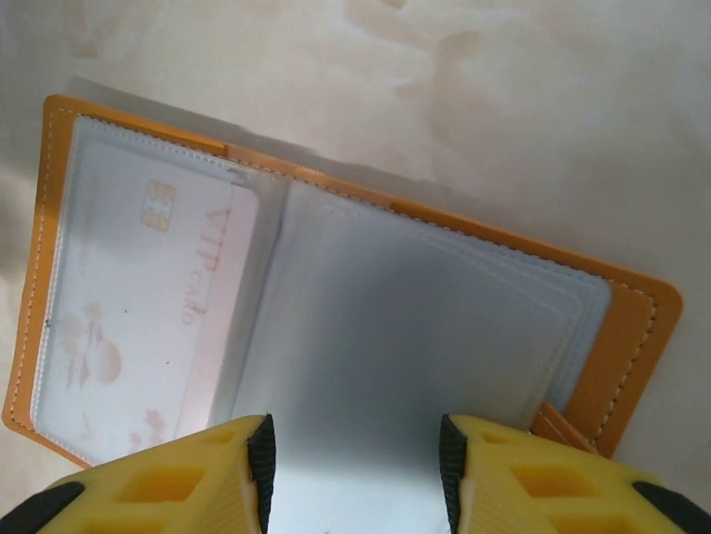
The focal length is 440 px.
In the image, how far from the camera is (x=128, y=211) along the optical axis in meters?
0.112

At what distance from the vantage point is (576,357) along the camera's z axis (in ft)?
0.293

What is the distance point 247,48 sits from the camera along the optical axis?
105 millimetres

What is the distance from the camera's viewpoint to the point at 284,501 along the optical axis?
113 millimetres

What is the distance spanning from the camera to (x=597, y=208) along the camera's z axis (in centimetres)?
8.6

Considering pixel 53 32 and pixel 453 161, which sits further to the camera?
pixel 53 32

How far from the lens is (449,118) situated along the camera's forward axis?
92 mm

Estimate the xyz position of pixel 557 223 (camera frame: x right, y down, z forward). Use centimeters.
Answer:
(4.1, -1.0, 8.8)

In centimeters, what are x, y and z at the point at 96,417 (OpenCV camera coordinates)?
(-7.3, 4.1, 12.2)

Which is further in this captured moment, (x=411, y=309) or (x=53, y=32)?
(x=53, y=32)

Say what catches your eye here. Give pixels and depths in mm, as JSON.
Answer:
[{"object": "pale credit card", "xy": [134, 323], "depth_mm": 115}]

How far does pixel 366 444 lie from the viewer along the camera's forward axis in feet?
0.339

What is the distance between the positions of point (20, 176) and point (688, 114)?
0.174 m

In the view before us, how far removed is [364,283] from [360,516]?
6.1 centimetres

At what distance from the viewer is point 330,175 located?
0.102 m

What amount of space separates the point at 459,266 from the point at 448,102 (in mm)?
35
